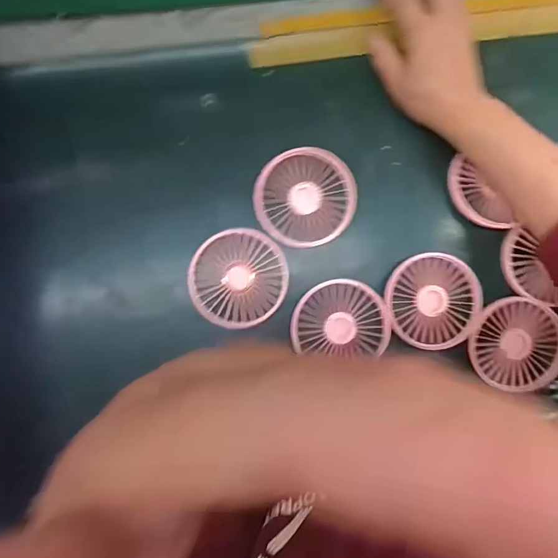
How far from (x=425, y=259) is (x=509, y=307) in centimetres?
9.0

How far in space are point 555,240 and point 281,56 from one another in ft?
0.960

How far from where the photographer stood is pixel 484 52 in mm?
419

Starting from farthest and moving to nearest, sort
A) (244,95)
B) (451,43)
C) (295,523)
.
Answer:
1. (244,95)
2. (451,43)
3. (295,523)

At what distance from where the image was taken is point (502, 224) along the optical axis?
0.398 m

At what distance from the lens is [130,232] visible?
451 millimetres

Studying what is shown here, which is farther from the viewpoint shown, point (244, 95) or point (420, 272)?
point (244, 95)

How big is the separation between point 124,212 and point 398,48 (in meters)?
0.309

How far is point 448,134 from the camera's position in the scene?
1.248 feet

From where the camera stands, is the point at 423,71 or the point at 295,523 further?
the point at 423,71

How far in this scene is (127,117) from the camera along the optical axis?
0.440 m

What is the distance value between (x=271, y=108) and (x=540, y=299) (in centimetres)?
36.9

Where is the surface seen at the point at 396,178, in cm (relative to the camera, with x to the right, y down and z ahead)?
(11.1, -9.5, 40.1)

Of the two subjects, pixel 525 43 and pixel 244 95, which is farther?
pixel 244 95

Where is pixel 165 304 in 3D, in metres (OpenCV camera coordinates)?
(-0.131, 0.030, 0.499)

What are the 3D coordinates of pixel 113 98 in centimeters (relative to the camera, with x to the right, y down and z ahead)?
(-16.6, -18.1, 43.1)

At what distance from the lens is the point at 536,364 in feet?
1.325

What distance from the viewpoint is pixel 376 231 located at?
1.321 feet

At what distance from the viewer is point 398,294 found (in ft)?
1.304

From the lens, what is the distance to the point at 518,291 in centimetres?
40.2

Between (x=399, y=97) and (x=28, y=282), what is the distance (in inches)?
15.88

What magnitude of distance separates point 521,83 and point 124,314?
0.463m

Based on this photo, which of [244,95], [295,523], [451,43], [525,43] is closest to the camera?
[295,523]
